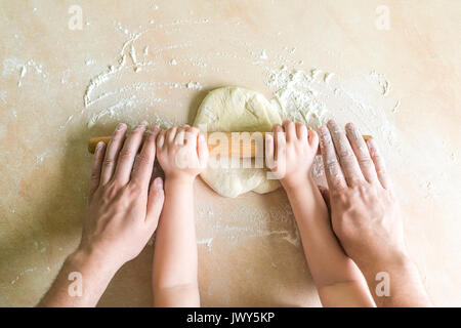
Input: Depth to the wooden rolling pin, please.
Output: approximately 22.7 inches
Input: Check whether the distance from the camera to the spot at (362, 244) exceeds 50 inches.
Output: no
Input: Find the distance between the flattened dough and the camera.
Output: approximately 24.0 inches
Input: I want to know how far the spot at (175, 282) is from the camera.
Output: approximately 21.8 inches
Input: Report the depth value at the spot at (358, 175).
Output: approximately 23.0 inches
